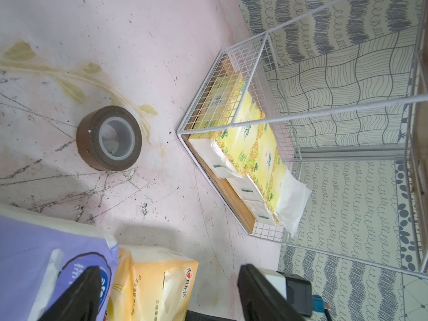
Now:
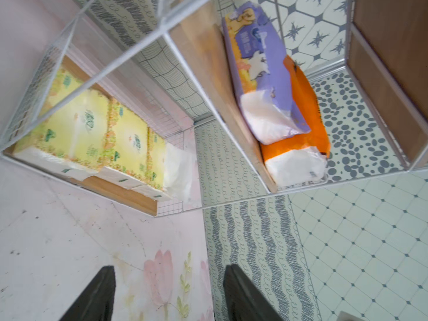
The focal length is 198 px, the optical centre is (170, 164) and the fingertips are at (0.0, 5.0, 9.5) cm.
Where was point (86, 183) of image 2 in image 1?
[218, 181]
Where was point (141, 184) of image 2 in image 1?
[259, 200]
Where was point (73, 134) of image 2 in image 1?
[235, 137]
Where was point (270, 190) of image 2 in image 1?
[425, 270]
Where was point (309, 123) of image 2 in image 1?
out of view
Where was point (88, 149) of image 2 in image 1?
[240, 154]
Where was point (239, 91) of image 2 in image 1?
out of view
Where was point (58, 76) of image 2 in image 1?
[239, 83]
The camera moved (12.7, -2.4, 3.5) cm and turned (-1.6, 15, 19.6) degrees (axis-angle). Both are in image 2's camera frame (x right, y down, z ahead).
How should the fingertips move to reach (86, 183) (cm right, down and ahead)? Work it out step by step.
Same point in image 1: (218, 181)
Lens distortion: small
Without the rotation = (218, 181) rotated by (1.6, -15, -19.6) degrees = (168, 167)
Parallax in x = 168 - 86 = 82 px
Pixels from centre = 168 - 170 = -2 px
Depth = (focal length * move right - pixels from centre * move ahead) / parallax = (198 * 12.7 - (-2) * 3.5) / 82 = (2514.6 - (-7)) / 82 = 2521.6 / 82 = 30.8 cm
Right of the camera: about -13.0 cm
Down from the camera: about 2.7 cm
From the fingertips = (right, down, depth) - fingertips = (-13.0, 2.7, 30.8) - (0.0, 5.0, 9.5) = (-13.0, -2.3, 21.3) cm
Would closing now pinch that exact spot? no
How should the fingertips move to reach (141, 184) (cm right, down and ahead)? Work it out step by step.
Same point in image 1: (259, 200)
Lens distortion: small
Without the rotation = (259, 200) rotated by (1.6, -15, -19.6) degrees = (208, 171)
Parallax in x = 208 - 141 = 67 px
Pixels from centre = 208 - 170 = 38 px
Depth = (focal length * move right - pixels from centre * move ahead) / parallax = (198 * 12.7 - 38 * 3.5) / 67 = (2514.6 - 133) / 67 = 2381.6 / 67 = 35.5 cm
Right of the camera: about -5.1 cm
Down from the camera: about 3.3 cm
From the fingertips = (right, down, depth) - fingertips = (-5.1, 3.3, 35.5) - (0.0, 5.0, 9.5) = (-5.1, -1.7, 26.0) cm
Would closing now pinch that exact spot? no
